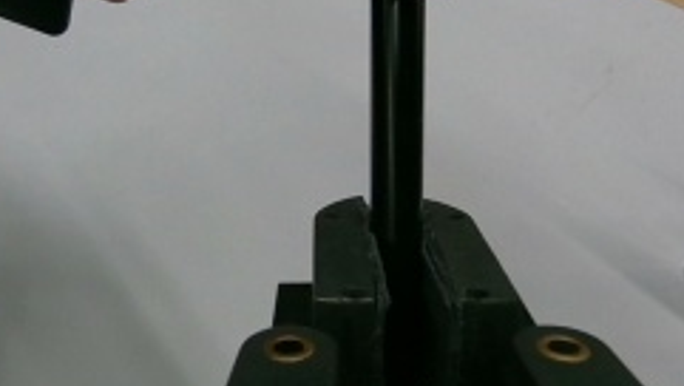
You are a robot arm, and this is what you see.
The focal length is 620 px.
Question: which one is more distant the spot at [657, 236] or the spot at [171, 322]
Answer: The spot at [657, 236].

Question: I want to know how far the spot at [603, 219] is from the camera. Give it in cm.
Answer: Around 25.6 cm.

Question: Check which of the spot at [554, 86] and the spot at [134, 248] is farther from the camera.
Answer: The spot at [554, 86].

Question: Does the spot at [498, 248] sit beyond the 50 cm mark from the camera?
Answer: No.

